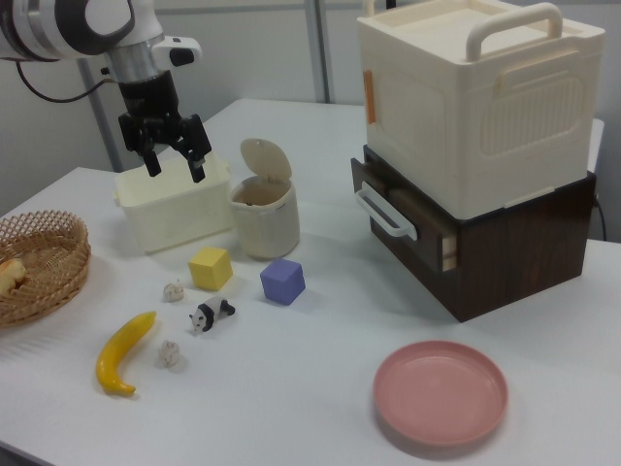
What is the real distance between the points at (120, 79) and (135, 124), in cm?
10.8
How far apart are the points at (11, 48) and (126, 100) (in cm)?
15.7
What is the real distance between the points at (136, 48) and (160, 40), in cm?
4.0
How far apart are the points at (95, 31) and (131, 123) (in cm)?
22.2
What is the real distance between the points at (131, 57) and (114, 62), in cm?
2.6
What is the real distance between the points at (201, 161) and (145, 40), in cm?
18.9
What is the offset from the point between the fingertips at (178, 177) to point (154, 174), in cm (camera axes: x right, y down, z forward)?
-4.1, -0.6, 1.6
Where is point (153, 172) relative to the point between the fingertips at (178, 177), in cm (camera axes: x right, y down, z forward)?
-4.2, -0.9, 1.4
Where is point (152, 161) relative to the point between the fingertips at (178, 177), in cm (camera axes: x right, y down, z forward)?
-4.2, -2.6, 0.9
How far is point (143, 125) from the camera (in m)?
0.883
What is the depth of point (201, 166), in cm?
88.8
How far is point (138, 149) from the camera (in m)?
0.926
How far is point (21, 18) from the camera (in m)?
0.694
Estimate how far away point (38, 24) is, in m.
0.685
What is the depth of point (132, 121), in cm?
90.1
